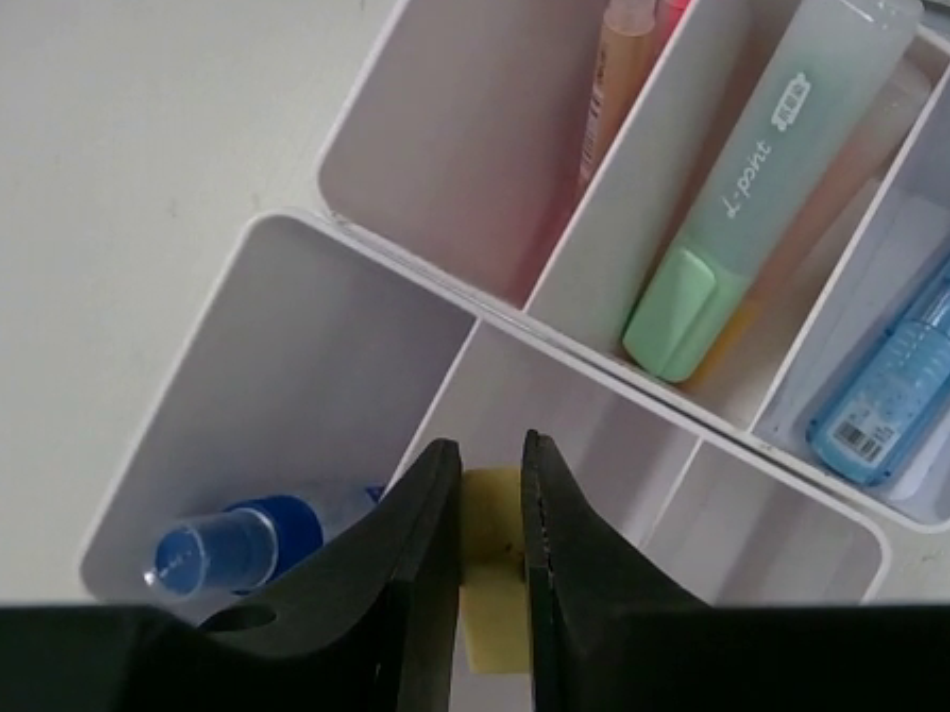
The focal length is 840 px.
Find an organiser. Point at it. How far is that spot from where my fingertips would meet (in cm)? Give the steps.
Where the fingertips would meet: at (495, 457), depth ≈ 14.9 cm
Organiser: at (485, 251), depth ≈ 23.2 cm
Ahead = object depth - fingertip depth = 23.2 - 14.9 = 8.3 cm
Right of the fingertips ≈ -0.6 cm
Down from the fingertips ≈ -4.6 cm
Straight-line distance = √(ahead² + right² + down²) = √(8.3² + (-0.6)² + (-4.6)²) = 9.5 cm
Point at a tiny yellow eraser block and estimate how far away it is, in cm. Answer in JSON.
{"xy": [494, 608], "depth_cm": 13.0}
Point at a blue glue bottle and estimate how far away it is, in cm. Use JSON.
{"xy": [863, 432], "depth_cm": 24.3}
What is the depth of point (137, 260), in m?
0.355
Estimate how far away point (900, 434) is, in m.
0.240
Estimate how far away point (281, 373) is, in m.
0.192
